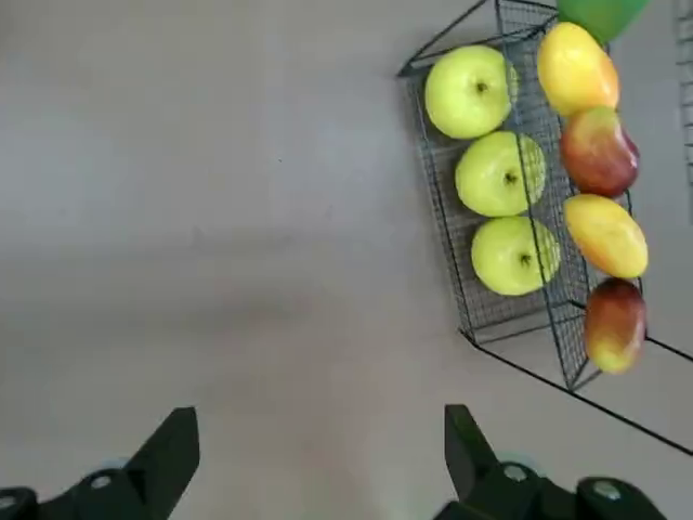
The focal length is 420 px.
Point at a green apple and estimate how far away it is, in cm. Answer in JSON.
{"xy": [489, 179], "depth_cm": 52.2}
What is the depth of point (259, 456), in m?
0.667
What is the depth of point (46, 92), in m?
0.559
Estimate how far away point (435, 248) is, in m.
0.628
